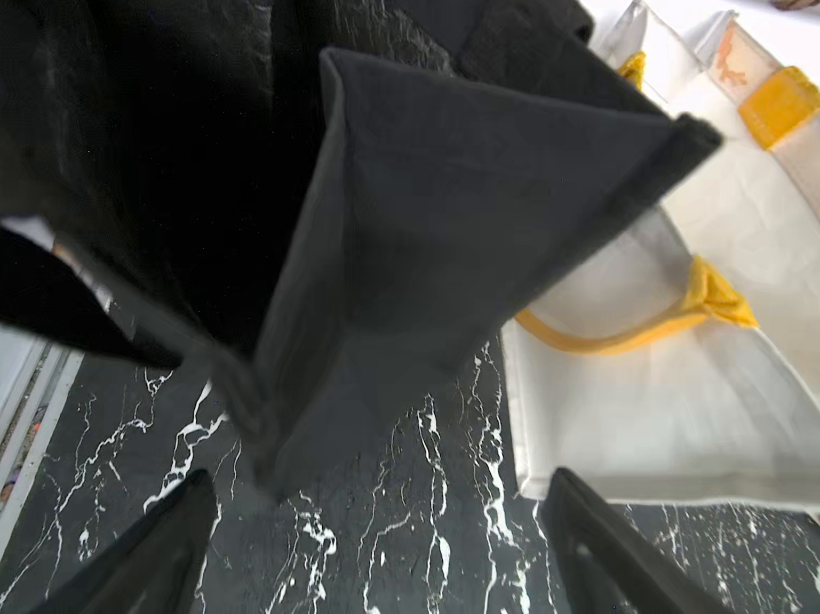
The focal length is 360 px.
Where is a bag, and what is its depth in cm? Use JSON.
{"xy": [723, 386], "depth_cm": 17.4}
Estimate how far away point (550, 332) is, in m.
0.270
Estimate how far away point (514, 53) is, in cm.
12.8
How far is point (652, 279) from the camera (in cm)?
19.4
